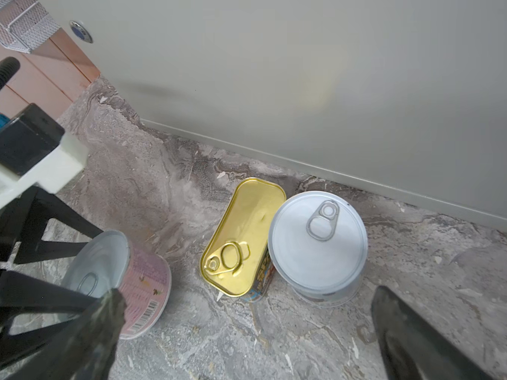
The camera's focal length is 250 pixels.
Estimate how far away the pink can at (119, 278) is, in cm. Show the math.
True size ≈ 9.4 cm
Edges: (83, 247), (160, 314)
Size in the image = √((160 - 83)² + (314 - 247)²) = 102 px
Depth = focal length × true size / size in the image = 250 × 9.4 / 102 = 23.0 cm
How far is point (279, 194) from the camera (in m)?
0.241
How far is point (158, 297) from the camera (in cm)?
23.6
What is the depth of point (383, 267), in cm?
22.4
